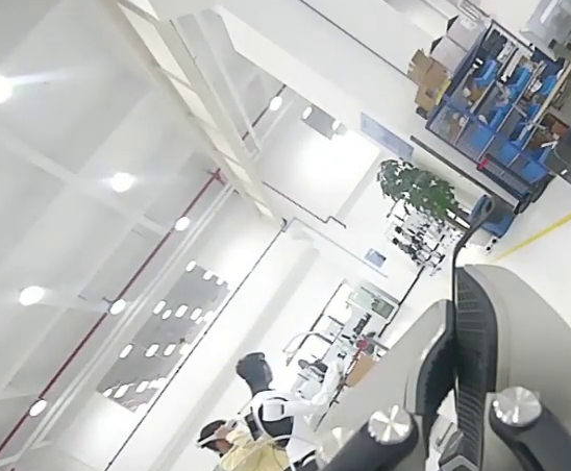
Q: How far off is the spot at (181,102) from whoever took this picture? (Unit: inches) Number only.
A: 287.4
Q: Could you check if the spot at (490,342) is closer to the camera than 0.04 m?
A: No.
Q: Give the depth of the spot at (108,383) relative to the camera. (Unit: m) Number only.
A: 8.214
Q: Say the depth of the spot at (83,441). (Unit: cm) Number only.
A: 812.0
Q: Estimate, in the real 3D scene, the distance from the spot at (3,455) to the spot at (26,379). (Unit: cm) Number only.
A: 119.7
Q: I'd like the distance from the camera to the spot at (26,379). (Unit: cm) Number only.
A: 787.5
